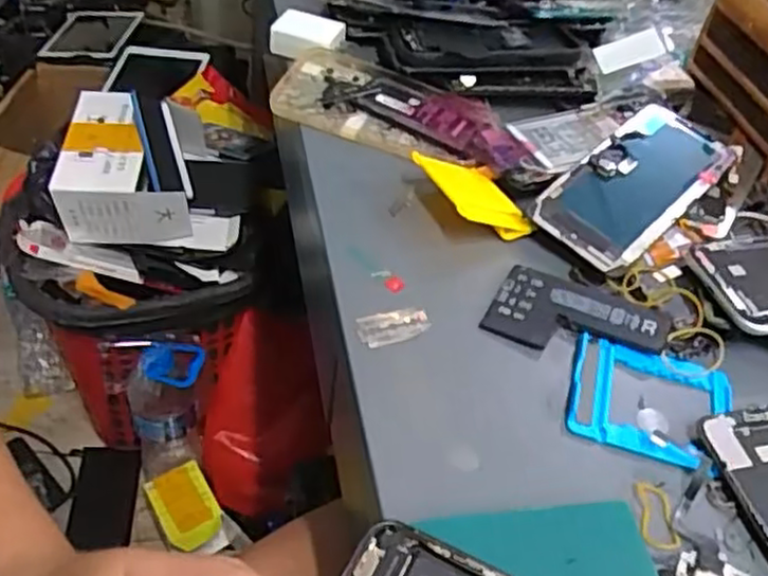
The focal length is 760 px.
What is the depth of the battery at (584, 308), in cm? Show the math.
Edges: (494, 297), (664, 348)
Real size ~ 10.0 cm
Size in the image = sqrt((664 - 494)**2 + (348 - 297)**2) = 177 px
Depth = focal length * real size / size in the image = 760 * 10.0 / 177 = 42.9 cm
